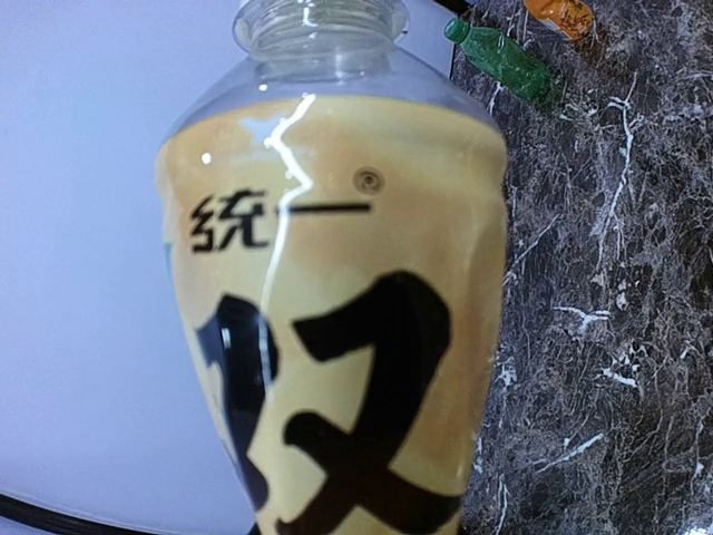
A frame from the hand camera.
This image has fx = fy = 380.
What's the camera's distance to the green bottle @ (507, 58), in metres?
about 0.406 m

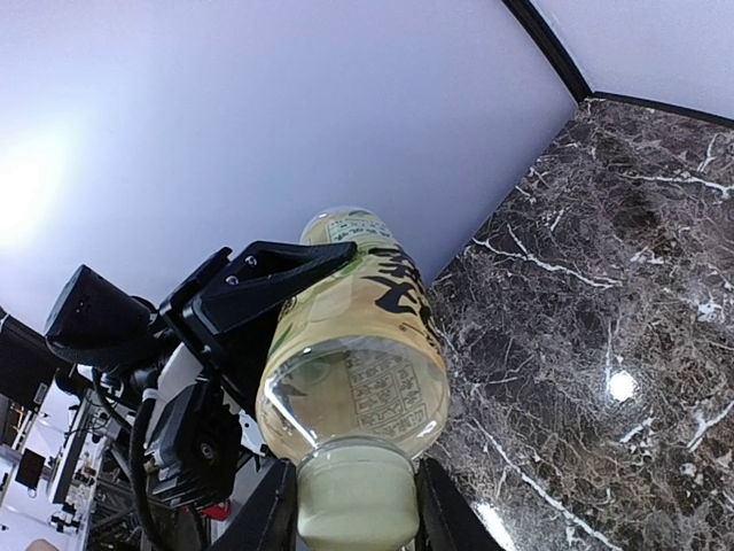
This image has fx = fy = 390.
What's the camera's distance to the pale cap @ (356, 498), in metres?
about 0.080 m

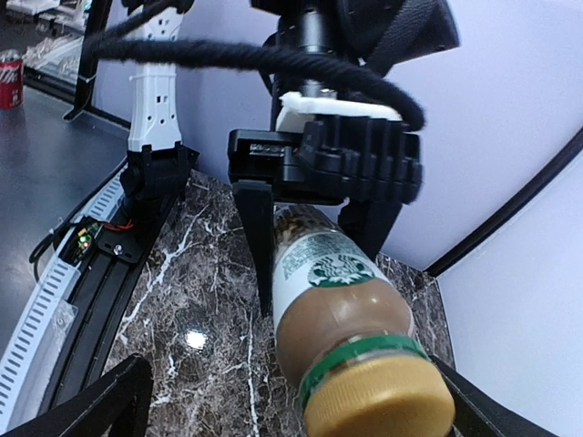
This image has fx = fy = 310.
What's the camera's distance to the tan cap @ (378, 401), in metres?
about 0.054 m

